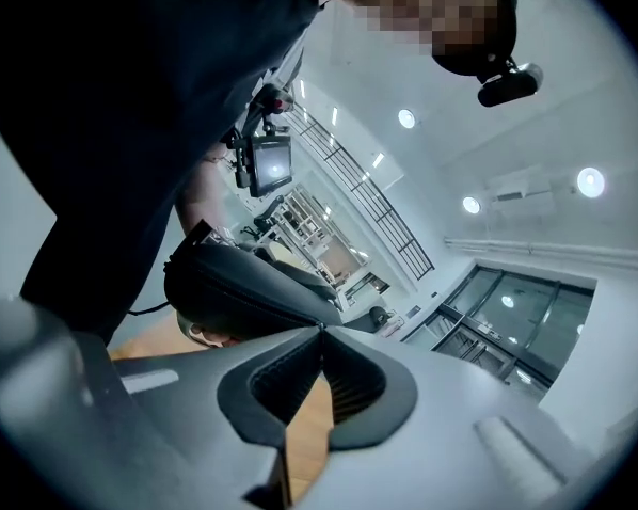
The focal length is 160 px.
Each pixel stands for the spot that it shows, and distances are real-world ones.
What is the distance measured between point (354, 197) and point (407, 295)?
3.434 m

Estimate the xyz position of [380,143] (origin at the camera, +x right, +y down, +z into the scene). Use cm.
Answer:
(208.7, -379.5, 460.0)

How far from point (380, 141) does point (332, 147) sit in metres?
1.666

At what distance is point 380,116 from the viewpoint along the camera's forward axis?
3.775 m

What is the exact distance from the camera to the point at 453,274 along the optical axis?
12.400 ft

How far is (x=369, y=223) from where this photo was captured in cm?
448.8

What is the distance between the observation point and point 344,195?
452.6cm

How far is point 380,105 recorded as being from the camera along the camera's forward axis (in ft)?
11.306

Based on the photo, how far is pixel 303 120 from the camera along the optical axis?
466.9 centimetres

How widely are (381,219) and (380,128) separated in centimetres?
299.5

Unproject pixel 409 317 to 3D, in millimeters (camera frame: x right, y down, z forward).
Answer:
(2470, 1741, 3956)

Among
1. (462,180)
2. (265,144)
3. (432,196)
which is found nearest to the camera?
(265,144)

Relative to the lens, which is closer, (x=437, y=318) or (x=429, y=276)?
(x=437, y=318)

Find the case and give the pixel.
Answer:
(241,291)

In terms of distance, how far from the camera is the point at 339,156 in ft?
15.260

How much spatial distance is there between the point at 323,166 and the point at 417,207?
330.9 centimetres

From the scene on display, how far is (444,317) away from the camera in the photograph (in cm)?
342.6

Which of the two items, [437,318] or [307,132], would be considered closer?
[437,318]
